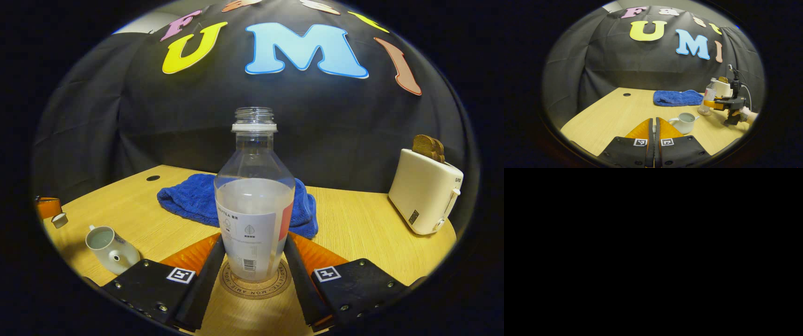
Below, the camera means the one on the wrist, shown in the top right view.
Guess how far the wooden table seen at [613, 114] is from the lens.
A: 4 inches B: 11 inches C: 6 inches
B: 11 inches
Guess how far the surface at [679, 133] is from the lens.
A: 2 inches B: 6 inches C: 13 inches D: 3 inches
D: 3 inches
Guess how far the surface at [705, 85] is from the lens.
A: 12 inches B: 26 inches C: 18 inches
B: 26 inches
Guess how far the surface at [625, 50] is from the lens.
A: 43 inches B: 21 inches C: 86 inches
B: 21 inches
